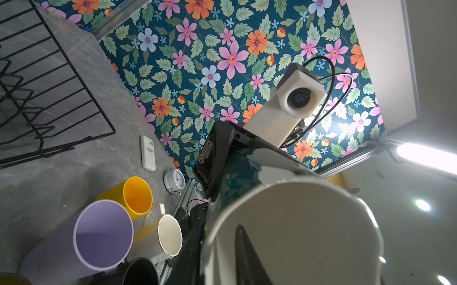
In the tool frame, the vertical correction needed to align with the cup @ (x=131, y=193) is 17.7 cm down.
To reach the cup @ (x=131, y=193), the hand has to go left.
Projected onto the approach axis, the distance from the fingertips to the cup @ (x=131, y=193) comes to 22.8 cm.
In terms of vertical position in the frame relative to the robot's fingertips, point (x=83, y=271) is further down.
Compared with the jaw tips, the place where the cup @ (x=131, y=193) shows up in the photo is higher.
